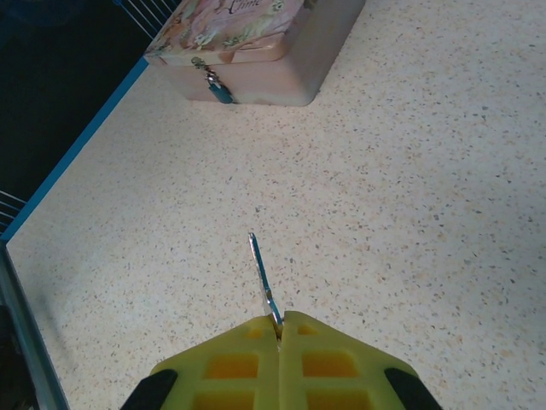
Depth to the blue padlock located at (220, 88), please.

Around 16.2 in

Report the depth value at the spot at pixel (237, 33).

Around 14.0 in

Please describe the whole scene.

A yellow gripper holds a thin, shiny metal piece over a pale speckled surface. A pink box with a flowery lid sits at the top, with a small blue-green item hanging from its clasp. A dark area with a blue edge is on the left.

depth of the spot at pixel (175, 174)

Around 17.5 in

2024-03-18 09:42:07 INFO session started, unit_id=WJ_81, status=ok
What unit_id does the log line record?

The unit_id in the log line is WJ_81.

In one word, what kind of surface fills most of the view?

Countertop

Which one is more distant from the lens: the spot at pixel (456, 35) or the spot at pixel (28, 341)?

The spot at pixel (28, 341)

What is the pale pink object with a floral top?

It is a box with a decorated lid and a clasp on the front.

